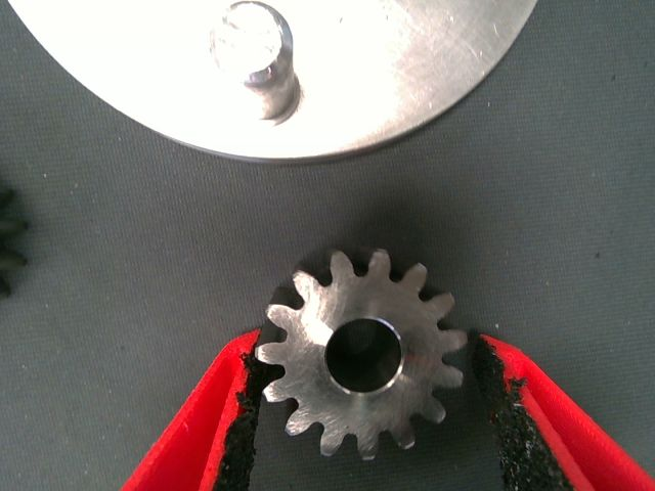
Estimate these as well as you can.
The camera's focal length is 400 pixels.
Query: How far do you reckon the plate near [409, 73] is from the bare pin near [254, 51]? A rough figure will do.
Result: 0.04 m.
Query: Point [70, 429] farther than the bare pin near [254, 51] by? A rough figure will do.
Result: 0.03 m.
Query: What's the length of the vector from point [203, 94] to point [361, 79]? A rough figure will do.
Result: 0.04 m.
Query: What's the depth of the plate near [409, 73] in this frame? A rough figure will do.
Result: 0.09 m.
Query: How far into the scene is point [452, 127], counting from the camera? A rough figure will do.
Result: 0.10 m.
